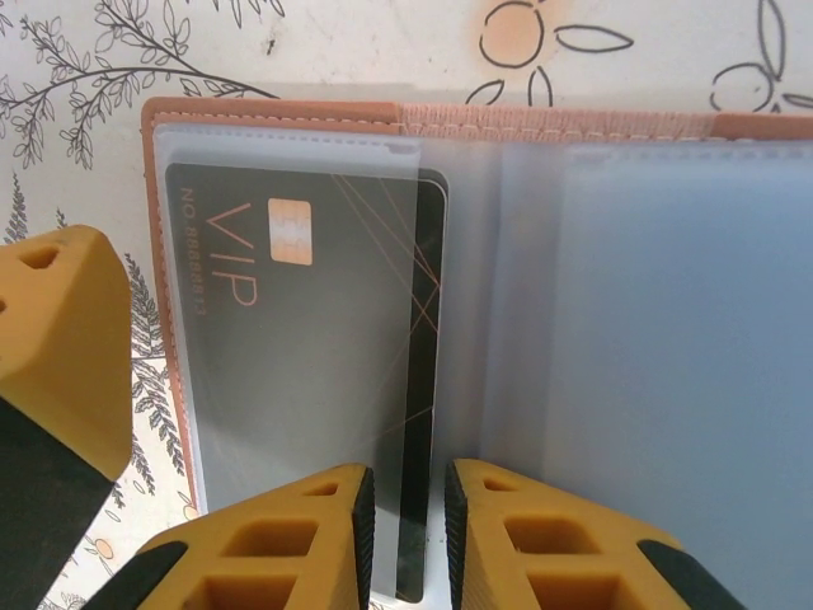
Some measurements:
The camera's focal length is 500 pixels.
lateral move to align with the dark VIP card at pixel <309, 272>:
1.9 centimeters to the left.
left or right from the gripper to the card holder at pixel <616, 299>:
Right.
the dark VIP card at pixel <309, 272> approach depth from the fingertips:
1.7 centimeters.
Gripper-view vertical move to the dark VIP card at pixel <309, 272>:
Up.
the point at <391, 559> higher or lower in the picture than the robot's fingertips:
Lower.
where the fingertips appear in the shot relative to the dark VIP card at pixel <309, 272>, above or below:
Below.
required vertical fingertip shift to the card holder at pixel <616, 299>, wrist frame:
4.0 centimeters up.
